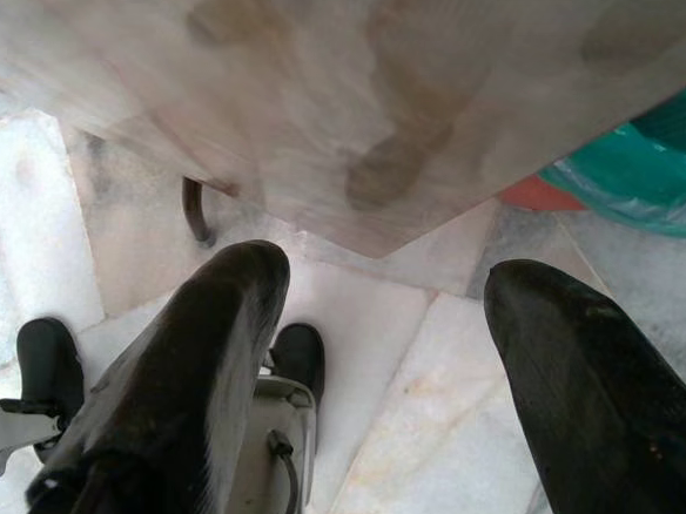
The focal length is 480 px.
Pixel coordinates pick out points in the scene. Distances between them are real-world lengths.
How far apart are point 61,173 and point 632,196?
672mm

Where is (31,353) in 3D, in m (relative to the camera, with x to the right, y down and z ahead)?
(-0.404, 0.125, 0.613)

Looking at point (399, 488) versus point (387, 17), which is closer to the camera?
point (387, 17)

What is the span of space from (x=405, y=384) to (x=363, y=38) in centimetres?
58.3

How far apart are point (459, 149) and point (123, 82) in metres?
0.140

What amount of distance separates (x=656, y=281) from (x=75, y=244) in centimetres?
79.3

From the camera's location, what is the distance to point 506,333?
95mm

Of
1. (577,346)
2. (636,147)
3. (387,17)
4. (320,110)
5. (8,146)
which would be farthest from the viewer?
(8,146)

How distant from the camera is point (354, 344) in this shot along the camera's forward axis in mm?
640

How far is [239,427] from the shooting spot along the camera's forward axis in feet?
0.247

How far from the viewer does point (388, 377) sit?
0.640 meters

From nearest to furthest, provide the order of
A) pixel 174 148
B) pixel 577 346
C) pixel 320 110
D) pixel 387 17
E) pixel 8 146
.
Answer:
1. pixel 577 346
2. pixel 387 17
3. pixel 320 110
4. pixel 174 148
5. pixel 8 146

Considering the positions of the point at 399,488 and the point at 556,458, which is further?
the point at 399,488

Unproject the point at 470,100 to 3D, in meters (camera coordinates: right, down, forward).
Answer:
(0.032, -0.039, 0.117)

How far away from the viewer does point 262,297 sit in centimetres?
8.7

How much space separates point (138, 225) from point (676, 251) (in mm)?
737

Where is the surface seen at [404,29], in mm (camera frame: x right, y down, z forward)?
(13, -49, 100)

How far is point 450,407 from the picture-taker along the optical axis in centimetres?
64.2

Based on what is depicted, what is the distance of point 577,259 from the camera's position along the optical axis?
64.4 cm

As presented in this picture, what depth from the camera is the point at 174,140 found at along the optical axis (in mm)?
253

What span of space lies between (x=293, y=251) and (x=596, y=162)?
1.258 feet

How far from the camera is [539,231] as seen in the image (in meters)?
0.643

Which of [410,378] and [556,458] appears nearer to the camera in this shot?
[556,458]
